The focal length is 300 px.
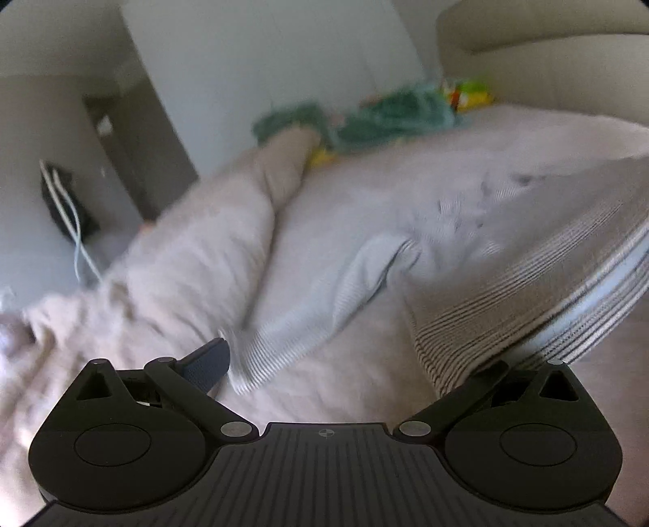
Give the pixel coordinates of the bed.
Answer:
(345, 195)

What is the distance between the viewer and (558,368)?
73mm

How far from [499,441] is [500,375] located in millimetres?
34

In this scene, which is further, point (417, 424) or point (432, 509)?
point (417, 424)

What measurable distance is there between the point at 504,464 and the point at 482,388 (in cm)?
3.3

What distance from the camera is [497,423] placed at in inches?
2.22

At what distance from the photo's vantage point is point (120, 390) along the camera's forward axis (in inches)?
2.60

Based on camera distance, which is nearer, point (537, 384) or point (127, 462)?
point (127, 462)

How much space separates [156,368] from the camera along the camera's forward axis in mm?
85

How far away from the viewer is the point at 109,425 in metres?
0.052

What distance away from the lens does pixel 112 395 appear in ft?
0.206

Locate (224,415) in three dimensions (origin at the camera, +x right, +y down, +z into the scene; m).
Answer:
(-0.025, 0.036, 0.067)

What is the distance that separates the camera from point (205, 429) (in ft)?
0.199

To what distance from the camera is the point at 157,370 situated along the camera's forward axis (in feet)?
0.273

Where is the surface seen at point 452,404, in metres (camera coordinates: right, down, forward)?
(0.034, 0.036, 0.070)
